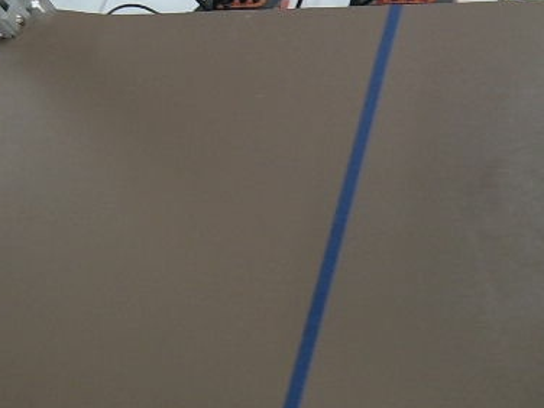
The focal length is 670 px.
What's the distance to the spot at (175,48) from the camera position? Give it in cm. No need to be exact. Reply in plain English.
Around 59 cm.
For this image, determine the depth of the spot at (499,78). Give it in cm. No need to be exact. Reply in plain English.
Close to 48 cm.
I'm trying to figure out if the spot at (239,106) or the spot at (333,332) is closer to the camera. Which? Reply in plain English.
Going with the spot at (333,332).
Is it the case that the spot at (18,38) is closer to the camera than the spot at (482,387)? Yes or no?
No.
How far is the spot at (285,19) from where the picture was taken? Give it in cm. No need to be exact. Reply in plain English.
Estimated at 56 cm.
